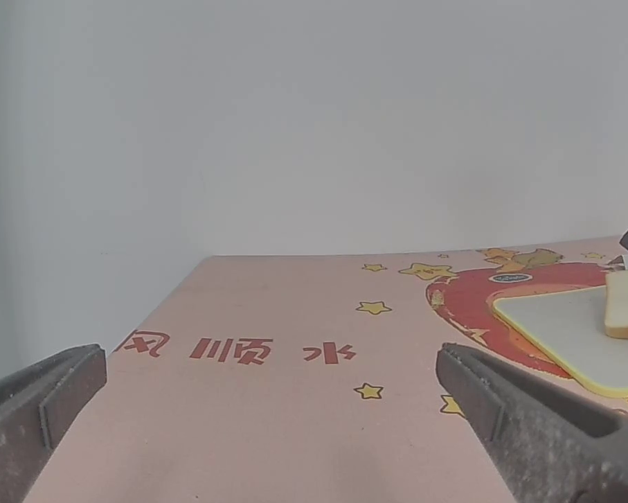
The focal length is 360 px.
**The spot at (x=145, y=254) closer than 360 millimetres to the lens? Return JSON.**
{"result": false}

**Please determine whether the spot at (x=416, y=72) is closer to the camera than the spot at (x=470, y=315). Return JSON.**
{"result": false}

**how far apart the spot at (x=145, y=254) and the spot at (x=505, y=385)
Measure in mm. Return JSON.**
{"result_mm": 631}

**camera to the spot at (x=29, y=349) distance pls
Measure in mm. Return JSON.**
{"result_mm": 637}

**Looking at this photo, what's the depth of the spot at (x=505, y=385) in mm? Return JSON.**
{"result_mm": 77}

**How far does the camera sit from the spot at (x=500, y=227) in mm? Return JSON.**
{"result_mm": 644}

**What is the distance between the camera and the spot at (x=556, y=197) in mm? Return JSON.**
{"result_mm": 642}

